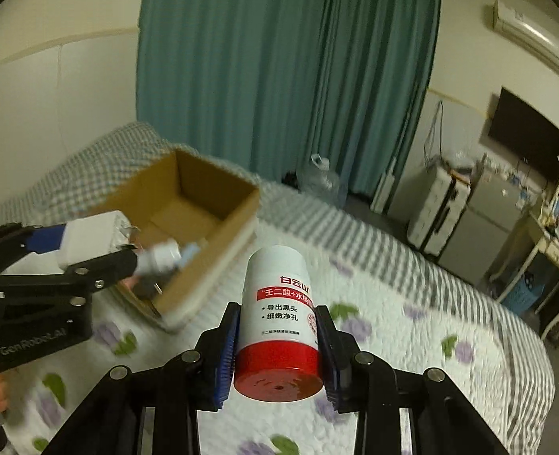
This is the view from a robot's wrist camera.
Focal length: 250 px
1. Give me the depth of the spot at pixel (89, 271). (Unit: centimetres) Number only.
10.1
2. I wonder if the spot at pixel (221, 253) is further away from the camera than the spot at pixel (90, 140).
No
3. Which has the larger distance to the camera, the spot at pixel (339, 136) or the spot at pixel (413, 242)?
spot at pixel (339, 136)
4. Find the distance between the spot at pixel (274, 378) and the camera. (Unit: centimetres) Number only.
7.6
